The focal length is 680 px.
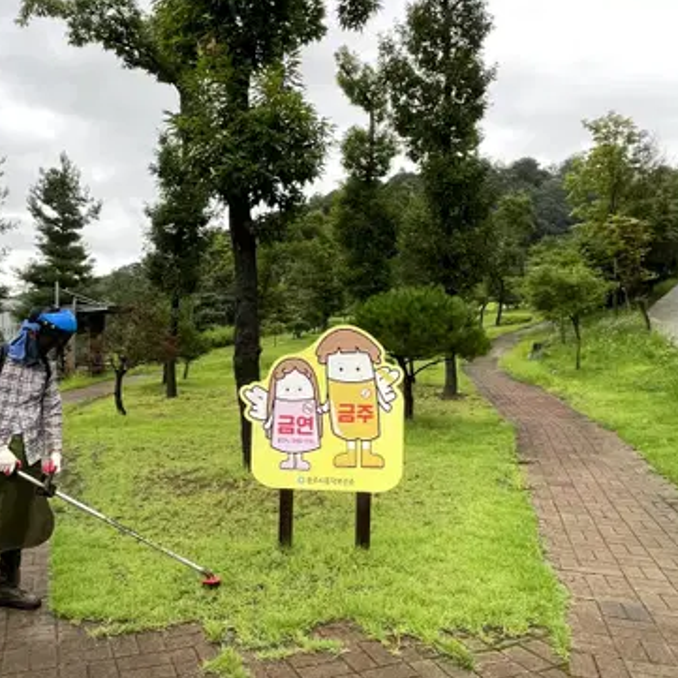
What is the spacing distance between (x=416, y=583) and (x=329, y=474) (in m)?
0.82

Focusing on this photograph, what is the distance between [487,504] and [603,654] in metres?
2.51

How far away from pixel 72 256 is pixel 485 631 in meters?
28.5

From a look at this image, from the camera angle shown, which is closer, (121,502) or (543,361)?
(121,502)

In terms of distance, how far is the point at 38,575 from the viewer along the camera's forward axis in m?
4.16

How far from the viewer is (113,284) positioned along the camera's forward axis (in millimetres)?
31625

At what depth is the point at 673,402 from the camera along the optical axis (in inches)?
473

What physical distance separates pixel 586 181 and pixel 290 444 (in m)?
25.3

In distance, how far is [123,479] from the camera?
21.6 ft

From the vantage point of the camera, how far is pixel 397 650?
3260 millimetres

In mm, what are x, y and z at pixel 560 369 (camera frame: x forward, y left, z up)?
(19273, -5956, -777)

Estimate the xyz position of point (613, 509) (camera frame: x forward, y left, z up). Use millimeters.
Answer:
(6017, -2266, -1419)

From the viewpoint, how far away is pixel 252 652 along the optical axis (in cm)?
317

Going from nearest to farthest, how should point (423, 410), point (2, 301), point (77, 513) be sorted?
1. point (77, 513)
2. point (423, 410)
3. point (2, 301)

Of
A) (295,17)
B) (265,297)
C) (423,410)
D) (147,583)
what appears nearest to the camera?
(147,583)

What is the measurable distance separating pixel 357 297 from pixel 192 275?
4.57 metres

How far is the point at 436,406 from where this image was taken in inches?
487

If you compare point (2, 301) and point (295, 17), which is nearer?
point (295, 17)

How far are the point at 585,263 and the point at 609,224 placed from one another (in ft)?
10.4

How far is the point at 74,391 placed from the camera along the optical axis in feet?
57.8

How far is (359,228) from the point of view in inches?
662

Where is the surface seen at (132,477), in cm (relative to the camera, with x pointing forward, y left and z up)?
(668, 209, -139)

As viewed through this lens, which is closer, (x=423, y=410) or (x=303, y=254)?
(x=423, y=410)
